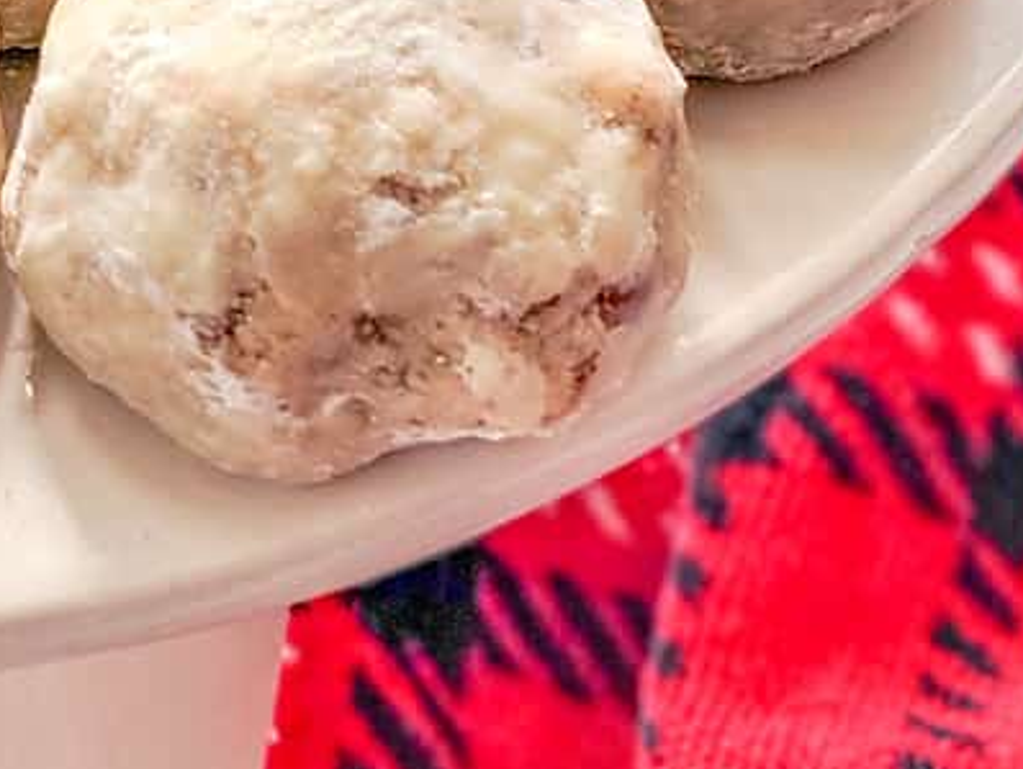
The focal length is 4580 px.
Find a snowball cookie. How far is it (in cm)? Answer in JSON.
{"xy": [353, 165], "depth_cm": 27.9}
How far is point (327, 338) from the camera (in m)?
0.277
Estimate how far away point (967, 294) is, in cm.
36.6
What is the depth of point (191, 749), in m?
0.322
